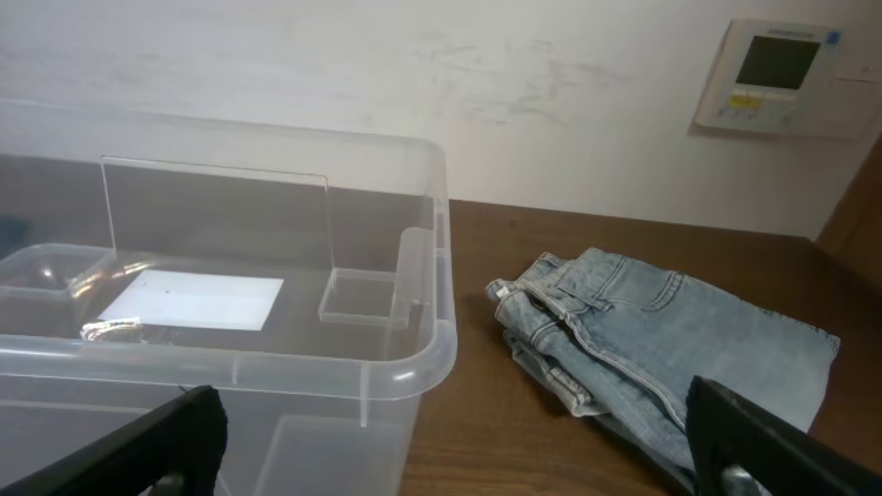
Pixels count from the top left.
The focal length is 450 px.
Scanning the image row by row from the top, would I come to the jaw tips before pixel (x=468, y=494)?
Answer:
yes
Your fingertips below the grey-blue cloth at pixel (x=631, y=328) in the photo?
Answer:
yes
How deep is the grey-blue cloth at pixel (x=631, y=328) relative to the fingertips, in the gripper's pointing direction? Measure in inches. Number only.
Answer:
8.9
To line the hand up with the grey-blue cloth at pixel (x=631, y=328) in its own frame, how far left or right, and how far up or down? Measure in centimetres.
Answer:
right by 15.4, down by 13.6
